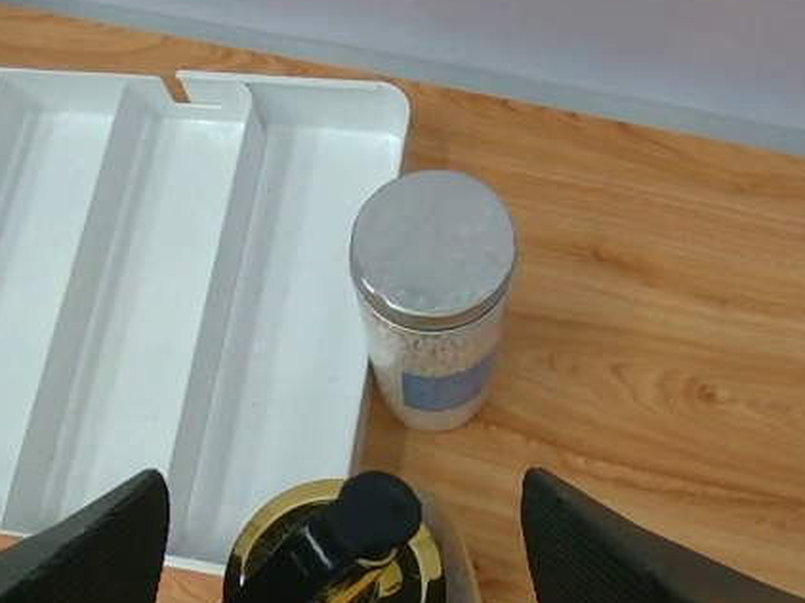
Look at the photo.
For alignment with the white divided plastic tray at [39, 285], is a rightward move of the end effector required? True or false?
False.
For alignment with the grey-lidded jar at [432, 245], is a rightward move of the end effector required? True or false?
True.
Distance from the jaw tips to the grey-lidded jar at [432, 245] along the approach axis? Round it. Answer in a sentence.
In the pointing direction, the distance still to close between the jaws and the grey-lidded jar at [432, 245] is 12 centimetres.
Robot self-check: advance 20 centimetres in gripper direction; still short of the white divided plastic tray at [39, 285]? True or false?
True.
